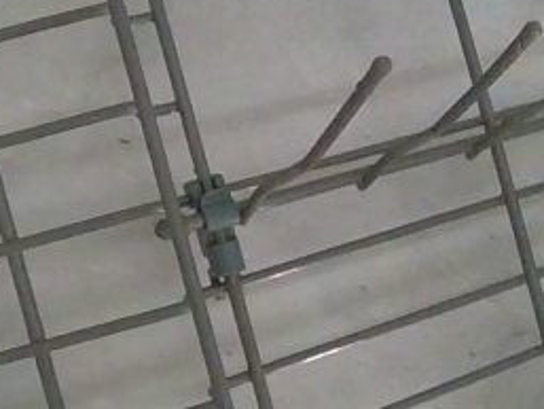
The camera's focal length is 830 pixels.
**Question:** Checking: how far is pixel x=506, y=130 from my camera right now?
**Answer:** 33.1 centimetres.

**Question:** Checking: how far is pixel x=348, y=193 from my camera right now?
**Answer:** 31.2 centimetres.

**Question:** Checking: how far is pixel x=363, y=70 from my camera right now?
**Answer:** 31.9 centimetres.

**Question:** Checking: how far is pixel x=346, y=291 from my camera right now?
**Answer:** 30.8 centimetres.

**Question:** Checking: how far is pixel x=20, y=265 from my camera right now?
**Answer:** 25.8 centimetres.

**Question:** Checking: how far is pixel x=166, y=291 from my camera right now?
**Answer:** 28.3 centimetres.

